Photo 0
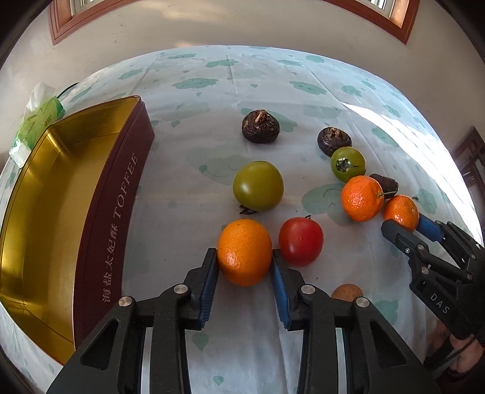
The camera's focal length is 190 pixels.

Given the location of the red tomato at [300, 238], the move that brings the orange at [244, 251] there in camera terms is 3.5 cm right, 0.4 cm up and 1.1 cm forward.
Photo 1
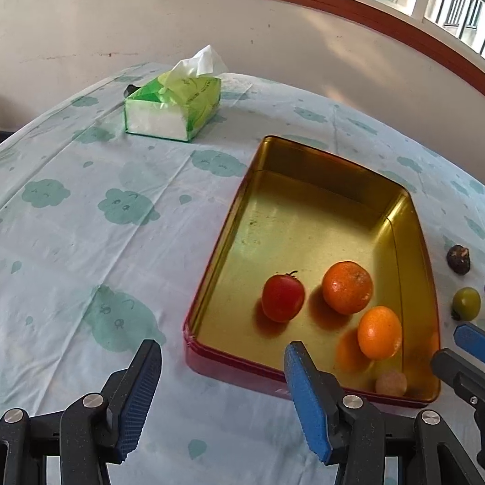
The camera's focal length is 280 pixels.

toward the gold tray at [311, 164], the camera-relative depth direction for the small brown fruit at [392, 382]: farther
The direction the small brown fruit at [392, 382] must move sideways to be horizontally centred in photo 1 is left.
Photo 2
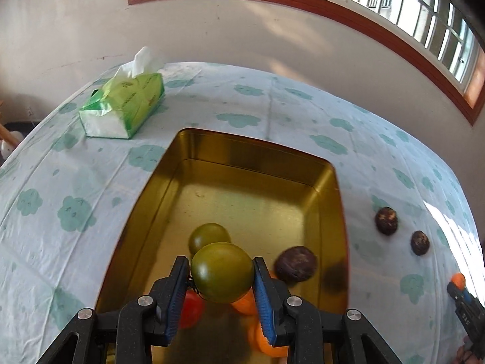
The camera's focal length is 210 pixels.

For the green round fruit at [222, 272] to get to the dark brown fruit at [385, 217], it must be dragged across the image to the right.
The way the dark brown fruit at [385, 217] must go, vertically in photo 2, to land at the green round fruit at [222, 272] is down.
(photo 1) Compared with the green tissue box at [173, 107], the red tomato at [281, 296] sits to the right in the photo.
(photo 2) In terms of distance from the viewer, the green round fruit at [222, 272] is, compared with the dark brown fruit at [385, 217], closer.
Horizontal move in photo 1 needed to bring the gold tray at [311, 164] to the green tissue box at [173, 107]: left.
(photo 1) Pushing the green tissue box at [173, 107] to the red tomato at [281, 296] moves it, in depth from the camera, closer
